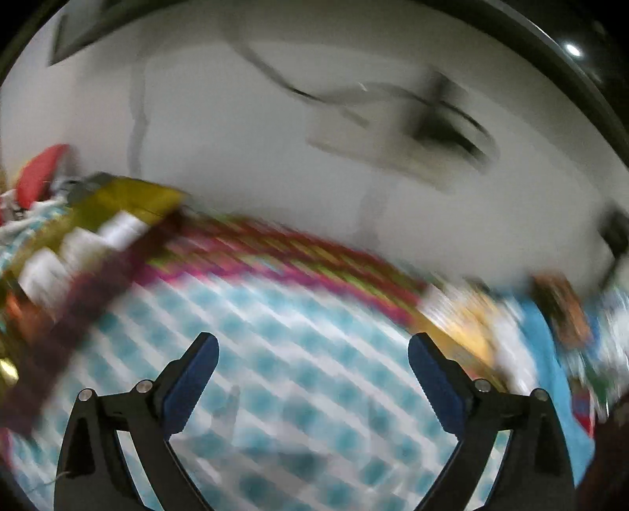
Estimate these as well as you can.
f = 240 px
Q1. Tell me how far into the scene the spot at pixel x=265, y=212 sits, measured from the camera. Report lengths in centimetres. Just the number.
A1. 32.1

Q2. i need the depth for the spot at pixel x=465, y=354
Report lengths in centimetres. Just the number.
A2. 18.8

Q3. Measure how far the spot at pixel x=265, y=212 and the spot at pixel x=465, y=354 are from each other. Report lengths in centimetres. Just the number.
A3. 29.5

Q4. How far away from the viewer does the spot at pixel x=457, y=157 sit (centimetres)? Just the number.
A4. 21.4

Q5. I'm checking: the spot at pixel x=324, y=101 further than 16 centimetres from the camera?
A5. yes

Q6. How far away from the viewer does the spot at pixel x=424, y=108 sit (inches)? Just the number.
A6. 7.6

